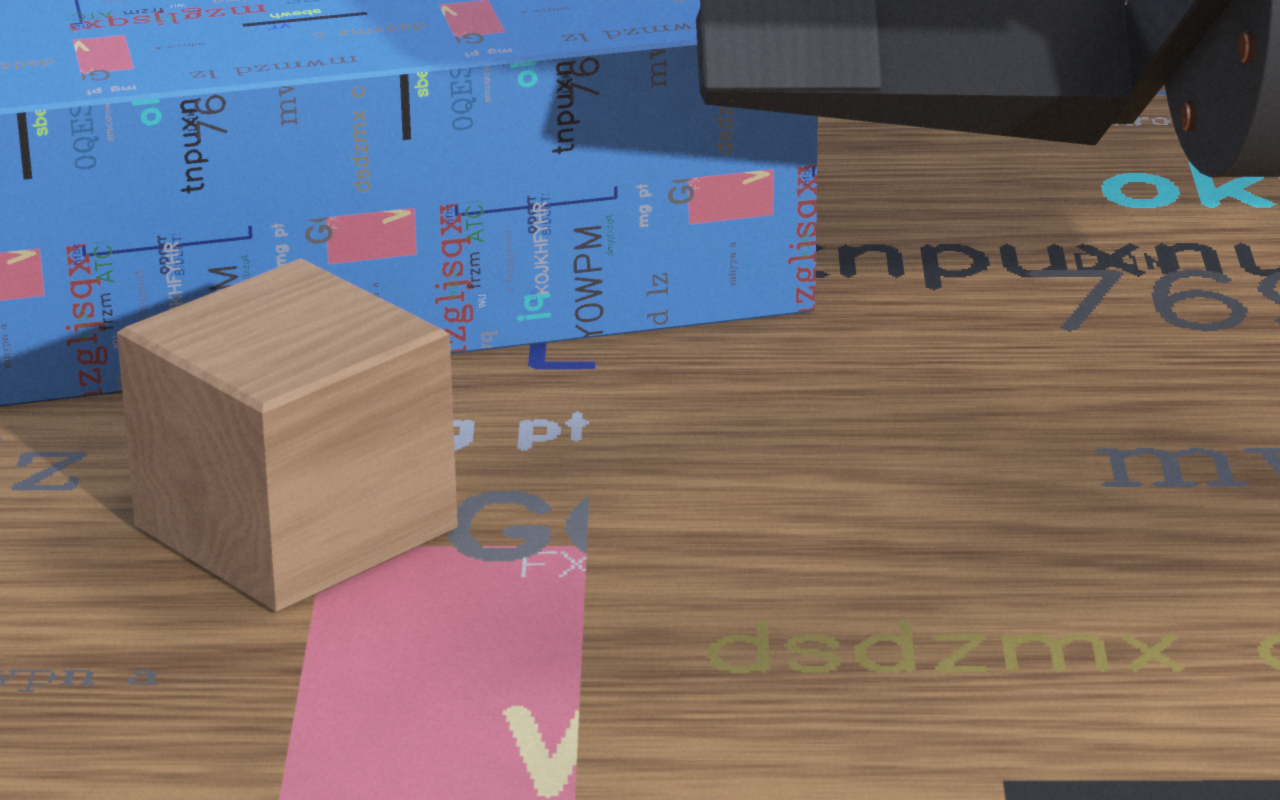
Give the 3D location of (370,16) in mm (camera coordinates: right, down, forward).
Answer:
(-51, -73, 653)

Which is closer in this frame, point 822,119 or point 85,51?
point 85,51

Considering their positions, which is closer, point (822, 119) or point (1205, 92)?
point (1205, 92)

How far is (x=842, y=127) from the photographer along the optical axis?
0.753m

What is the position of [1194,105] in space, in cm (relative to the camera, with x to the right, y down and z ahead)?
(9.4, -5.0, 58.2)

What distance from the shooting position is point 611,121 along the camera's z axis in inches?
25.37

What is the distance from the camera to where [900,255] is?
27.41 inches

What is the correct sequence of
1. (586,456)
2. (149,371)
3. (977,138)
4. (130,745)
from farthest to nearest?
1. (977,138)
2. (586,456)
3. (149,371)
4. (130,745)

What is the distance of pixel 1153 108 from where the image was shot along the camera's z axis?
29.92 inches

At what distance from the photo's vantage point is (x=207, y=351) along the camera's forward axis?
57.6 centimetres

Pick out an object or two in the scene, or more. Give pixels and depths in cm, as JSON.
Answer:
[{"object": "block", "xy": [289, 431], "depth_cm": 56.4}]

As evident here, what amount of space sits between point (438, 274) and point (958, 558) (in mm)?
121

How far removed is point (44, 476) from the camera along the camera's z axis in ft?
2.035

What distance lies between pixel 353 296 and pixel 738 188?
96mm

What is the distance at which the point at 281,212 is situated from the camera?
63.7 cm

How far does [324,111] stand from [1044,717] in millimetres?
179

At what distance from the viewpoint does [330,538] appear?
58.0 cm

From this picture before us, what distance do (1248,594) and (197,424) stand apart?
179mm
